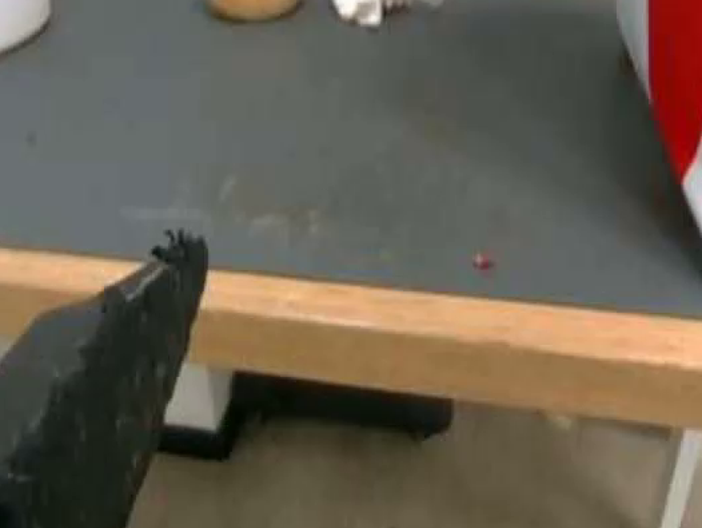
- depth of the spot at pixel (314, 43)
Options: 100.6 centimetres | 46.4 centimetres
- 46.4 centimetres
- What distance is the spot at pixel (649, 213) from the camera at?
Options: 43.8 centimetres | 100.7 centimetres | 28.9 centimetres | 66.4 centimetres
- 28.9 centimetres
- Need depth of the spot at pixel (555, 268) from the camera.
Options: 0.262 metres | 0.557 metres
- 0.262 metres
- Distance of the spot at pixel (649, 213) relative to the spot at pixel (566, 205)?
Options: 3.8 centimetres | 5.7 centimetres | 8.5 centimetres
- 3.8 centimetres
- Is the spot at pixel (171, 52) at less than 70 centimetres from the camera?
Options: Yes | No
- Yes
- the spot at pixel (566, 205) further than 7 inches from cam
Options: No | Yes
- Yes
